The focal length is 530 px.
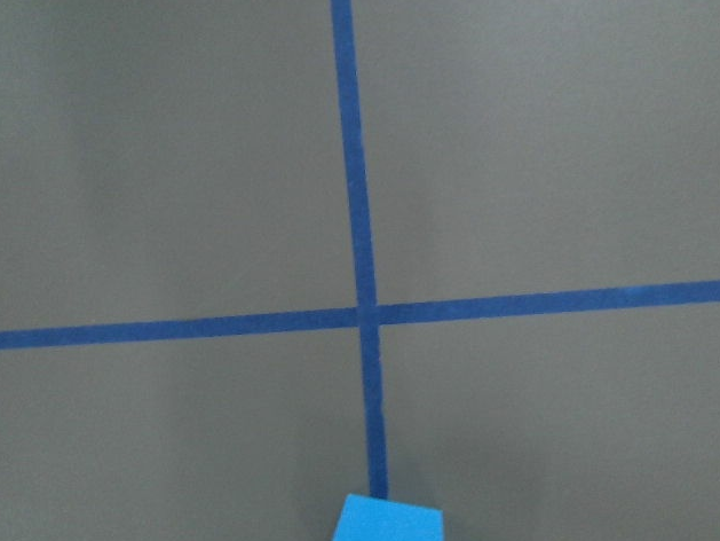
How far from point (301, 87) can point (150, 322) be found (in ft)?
0.477

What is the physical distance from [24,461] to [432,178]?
0.272m

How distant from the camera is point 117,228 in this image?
279 millimetres

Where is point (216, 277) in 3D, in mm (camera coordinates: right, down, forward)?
(-74, 4, 274)

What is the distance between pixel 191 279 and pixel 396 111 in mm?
135

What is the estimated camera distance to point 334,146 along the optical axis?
0.263 metres

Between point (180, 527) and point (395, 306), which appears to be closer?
point (395, 306)

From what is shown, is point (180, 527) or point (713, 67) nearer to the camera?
point (713, 67)

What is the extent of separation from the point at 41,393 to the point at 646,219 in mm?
325

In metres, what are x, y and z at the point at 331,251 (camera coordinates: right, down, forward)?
(-0.014, -0.010, 0.266)

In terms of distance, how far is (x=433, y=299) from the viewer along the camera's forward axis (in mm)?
262

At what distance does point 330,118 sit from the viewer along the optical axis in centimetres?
26.2

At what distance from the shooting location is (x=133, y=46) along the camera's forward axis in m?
0.271

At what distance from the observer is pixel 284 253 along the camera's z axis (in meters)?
0.269

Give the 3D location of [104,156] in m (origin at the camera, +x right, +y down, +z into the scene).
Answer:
(-0.134, -0.060, 0.277)

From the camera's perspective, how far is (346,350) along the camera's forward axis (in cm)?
26.8

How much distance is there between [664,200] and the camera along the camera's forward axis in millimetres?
246

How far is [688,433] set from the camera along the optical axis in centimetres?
25.1

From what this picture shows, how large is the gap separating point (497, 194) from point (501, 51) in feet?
0.222

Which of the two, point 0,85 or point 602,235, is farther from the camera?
point 0,85

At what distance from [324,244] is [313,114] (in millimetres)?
65
